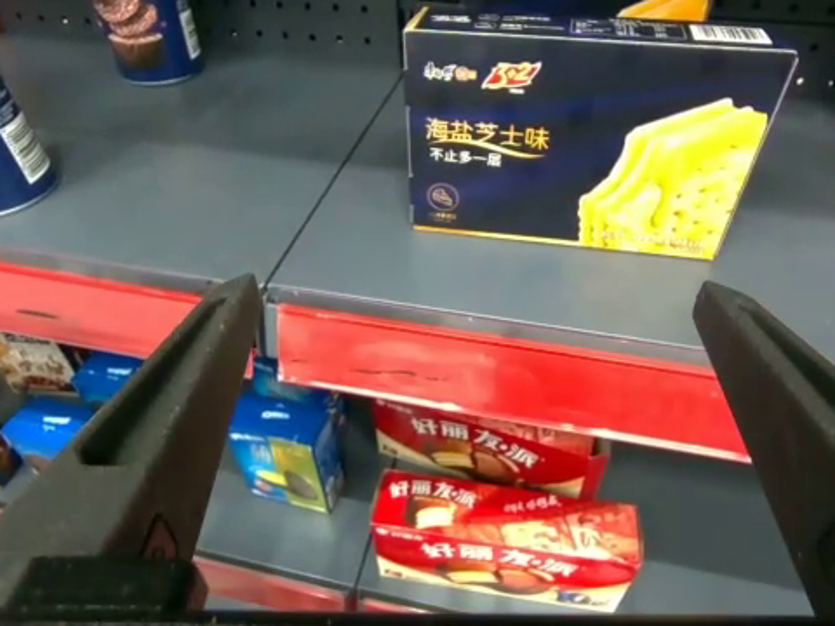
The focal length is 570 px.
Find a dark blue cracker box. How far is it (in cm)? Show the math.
Location: (597, 157)
Edges: (407, 130), (769, 130)
Size in pixels = 769 - 407 = 362 px
Real size ≈ 17.2 cm
Distance = focal length * real size / size in pixels = 570 * 17.2 / 362 = 27.1 cm
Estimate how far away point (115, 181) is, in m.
0.354
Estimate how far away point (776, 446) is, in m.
0.095
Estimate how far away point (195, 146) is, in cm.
38.3
